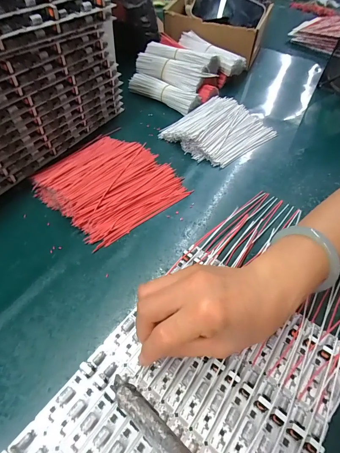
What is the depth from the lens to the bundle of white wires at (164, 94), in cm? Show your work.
Edge pixels: (128, 81), (197, 107)
Physical span across the line of sight ≈ 14.5 cm
Apparent span = √((197 - 128)² + (107 - 81)²) = 74 px
Focal length ≈ 260 px
Distance from the camera = focal length · physical span / apparent span = 260 · 14.5 / 74 = 50.9 cm
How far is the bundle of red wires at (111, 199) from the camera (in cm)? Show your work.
Edge pixels: (33, 178), (190, 192)
Physical span across the line of sight ≈ 22.4 cm
Apparent span = √((190 - 33)² + (192 - 178)²) = 158 px
Distance from the camera = focal length · physical span / apparent span = 260 · 22.4 / 158 = 36.9 cm
